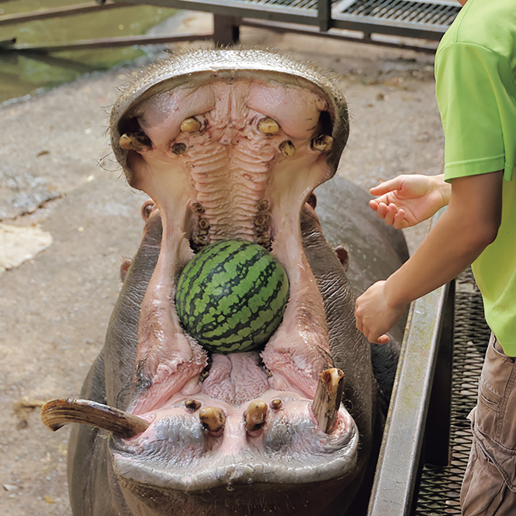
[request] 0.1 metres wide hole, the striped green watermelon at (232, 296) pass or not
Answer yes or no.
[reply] no
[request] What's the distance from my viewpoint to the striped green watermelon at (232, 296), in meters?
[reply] 2.19
